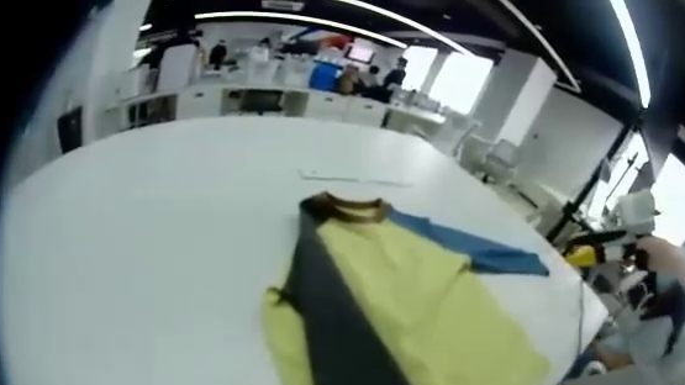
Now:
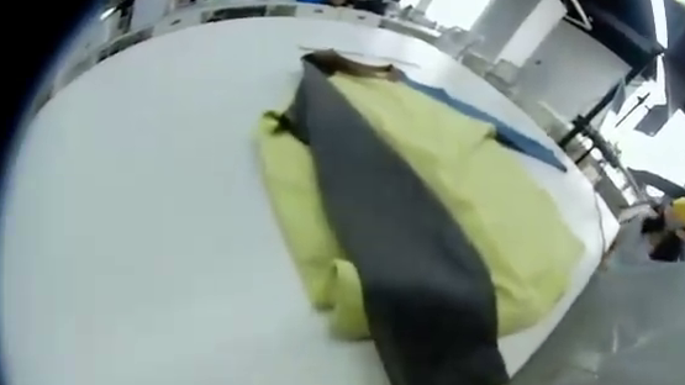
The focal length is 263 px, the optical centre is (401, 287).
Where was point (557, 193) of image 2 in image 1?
[530, 309]
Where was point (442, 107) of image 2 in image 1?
[423, 245]
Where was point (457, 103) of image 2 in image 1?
[439, 232]
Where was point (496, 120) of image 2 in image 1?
[477, 239]
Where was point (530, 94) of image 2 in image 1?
[528, 174]
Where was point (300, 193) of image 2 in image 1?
[296, 365]
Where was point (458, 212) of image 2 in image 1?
[413, 376]
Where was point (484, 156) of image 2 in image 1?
[456, 295]
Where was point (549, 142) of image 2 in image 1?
[536, 241]
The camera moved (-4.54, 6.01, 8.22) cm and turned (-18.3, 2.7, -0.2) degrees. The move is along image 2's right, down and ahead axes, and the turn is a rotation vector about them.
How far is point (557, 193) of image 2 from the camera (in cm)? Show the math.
Match in image 1: (530, 309)
Lens distortion: too large to triangulate
Estimated depth ≈ 37.5 cm
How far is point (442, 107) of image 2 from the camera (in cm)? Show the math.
Match in image 1: (423, 245)
Lens distortion: too large to triangulate
Estimated depth ≈ 32.8 cm
